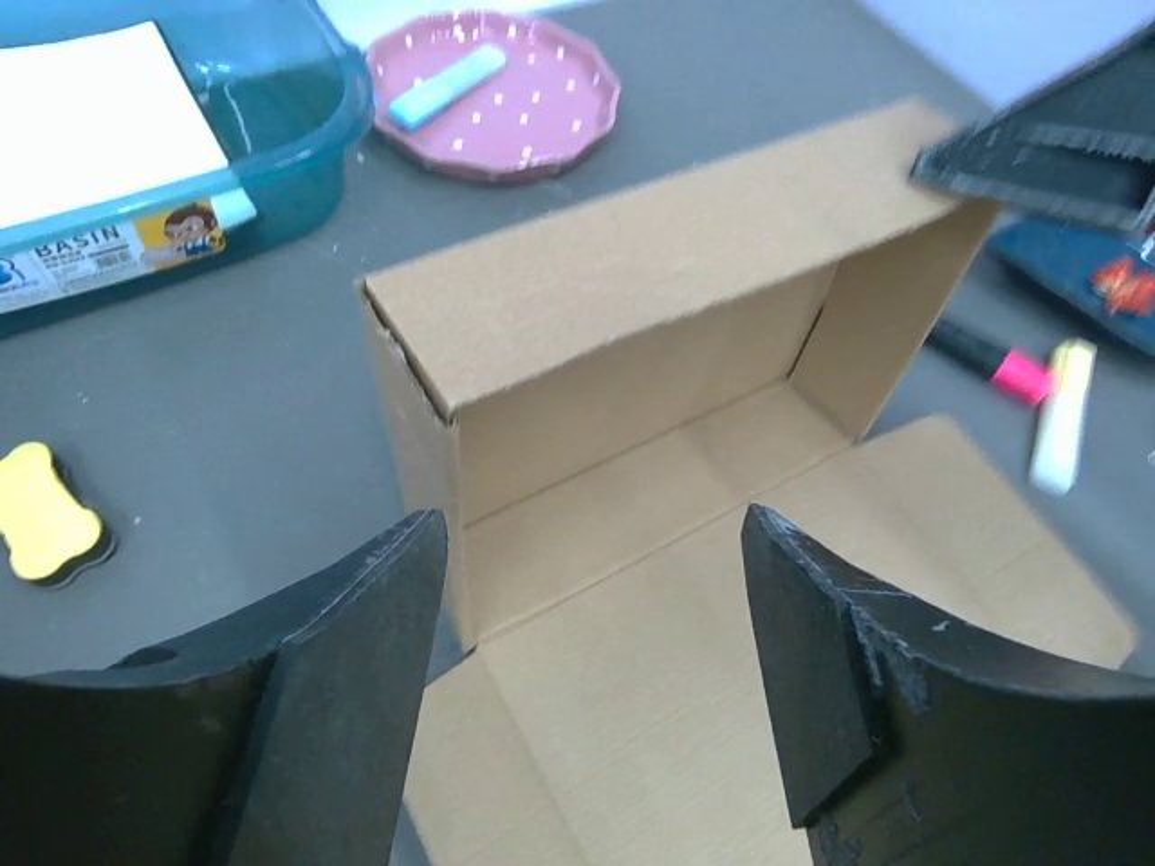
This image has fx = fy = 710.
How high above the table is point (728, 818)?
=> 0.0 centimeters
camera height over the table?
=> 35.0 centimeters
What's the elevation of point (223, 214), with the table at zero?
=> 4.9 centimeters
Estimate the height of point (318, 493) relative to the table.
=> 0.0 centimeters
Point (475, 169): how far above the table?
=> 1.7 centimeters
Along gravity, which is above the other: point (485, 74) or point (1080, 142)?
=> point (1080, 142)
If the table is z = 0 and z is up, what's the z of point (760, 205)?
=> 18.1 centimeters
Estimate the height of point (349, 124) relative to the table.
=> 8.1 centimeters
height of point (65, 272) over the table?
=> 4.5 centimeters
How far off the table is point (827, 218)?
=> 18.0 centimeters
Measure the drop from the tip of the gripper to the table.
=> 21.3 centimeters
